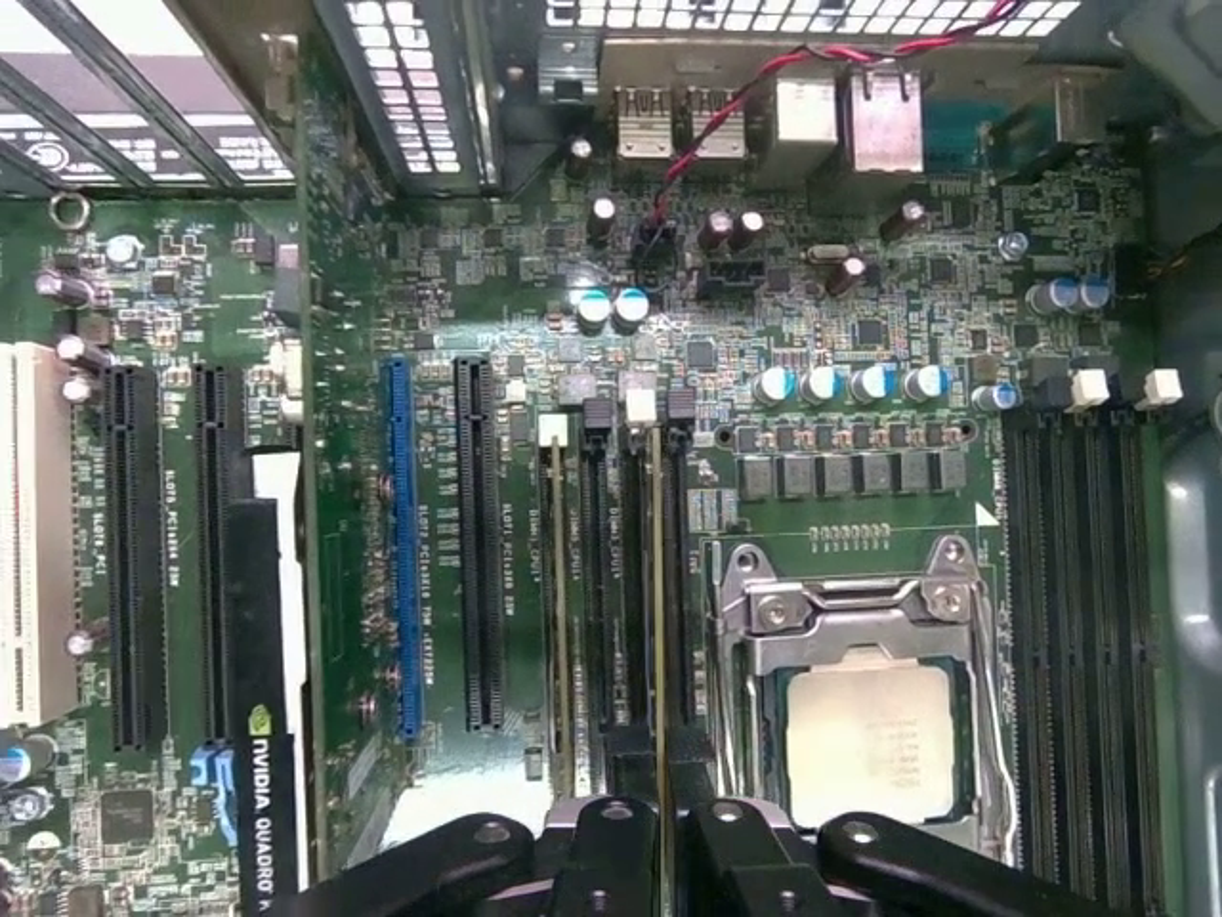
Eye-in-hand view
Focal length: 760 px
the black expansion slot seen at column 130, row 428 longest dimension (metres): 0.09
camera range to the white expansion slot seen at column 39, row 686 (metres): 0.17
